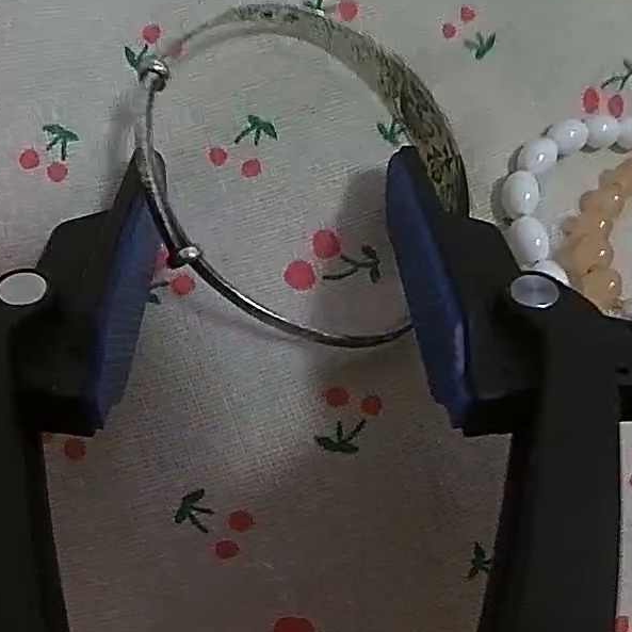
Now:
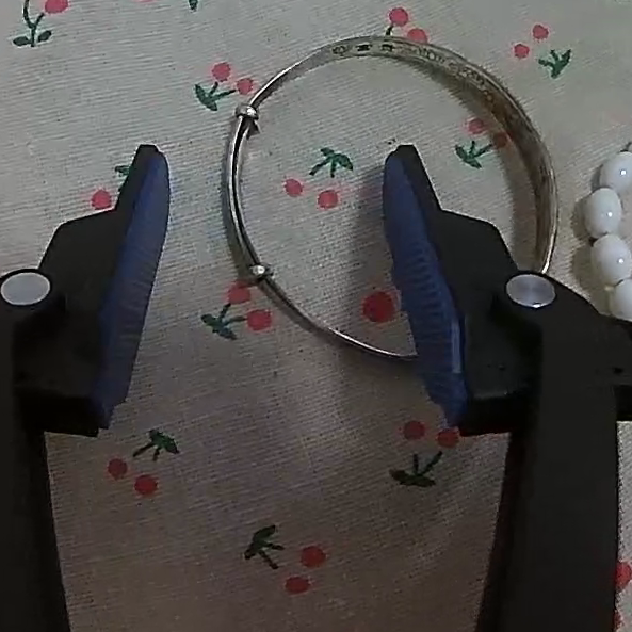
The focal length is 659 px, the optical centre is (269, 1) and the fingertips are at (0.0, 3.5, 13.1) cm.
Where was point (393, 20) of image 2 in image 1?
out of view
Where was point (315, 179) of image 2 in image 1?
[239, 147]
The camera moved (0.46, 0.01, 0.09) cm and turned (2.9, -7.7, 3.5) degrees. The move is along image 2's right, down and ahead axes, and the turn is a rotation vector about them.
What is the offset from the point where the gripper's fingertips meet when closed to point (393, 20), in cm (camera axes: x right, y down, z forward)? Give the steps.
Match in image 1: out of view, so can't triangulate
Depth by eye ≈ 14.4 cm
Right of the camera = (x − centre x) × depth / focal length = (393 − 269) × 14.4 / 659 = 2.7 cm
Down from the camera = (y − centre y) × depth / focal length = (20 − 1) × 14.4 / 659 = 0.4 cm
From the fingertips = (right, down, depth) − fingertips = (2.7, 0.4, 14.4) − (0.0, 3.5, 13.1) = (2.7, -3.1, 1.3) cm
Between the fingers? no
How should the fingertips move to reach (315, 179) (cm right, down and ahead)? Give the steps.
Match in image 1: (239, 147)
Lens distortion: small
With the camera's turn undone = (239, 147) rotated by (-2.9, 7.7, -3.5) degrees = (338, 182)
Parallax in x = 338 − 315 = 23 px
Pixels from centre = 338 − 269 = 69 px
Depth = (focal length × move right − pixels from centre × move ahead) / parallax = (659 × 0.46 − 69 × 0.09) / 23 = (303.14 − 6.21) / 23 = 296.93 / 23 = 12.9 cm
Right of the camera = (x − centre x) × depth / focal length = (315 − 269) × 12.9 / 659 = 0.9 cm
Down from the camera = (y − centre y) × depth / focal length = (179 − 1) × 12.9 / 659 = 3.5 cm
From the fingertips = (right, down, depth) − fingertips = (0.9, 3.5, 12.9) − (0.0, 3.5, 13.1) = (0.9, 0.0, -0.2) cm
Between the fingers? yes
